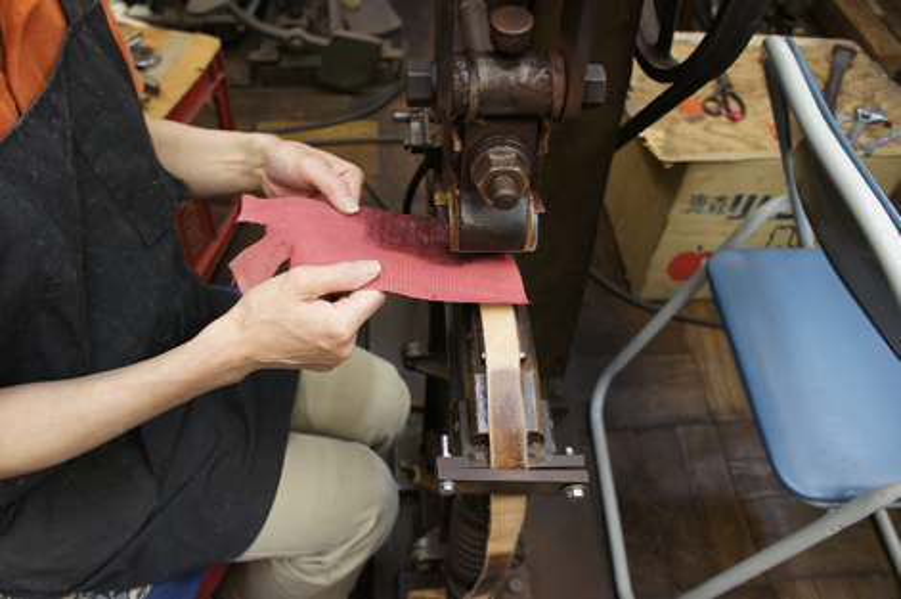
Guess how far the leather scrap is from the lens. Measure in centimeters. Tell me briefly.
From the viewpoint of this photo, the leather scrap is 64.9 cm away.

Longest visible extent of the leather scrap in centimeters? Tell me briefly.
The estimate for the length of the leather scrap is 23.2 cm.

